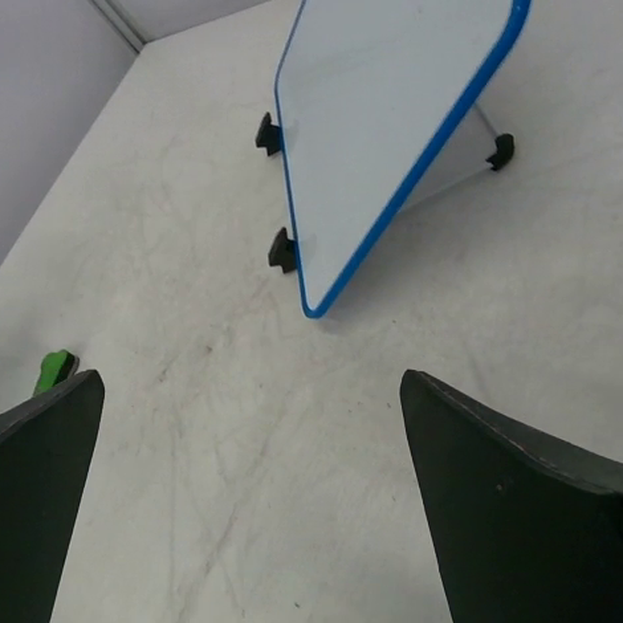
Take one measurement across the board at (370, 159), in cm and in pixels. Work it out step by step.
Real span ≈ 17.4 cm
Edge pixels: (283, 159), (509, 159)
Apparent span = 509 − 283 = 226 px
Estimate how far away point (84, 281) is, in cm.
59.3
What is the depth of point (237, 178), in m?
0.509
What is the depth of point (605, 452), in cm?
23.2
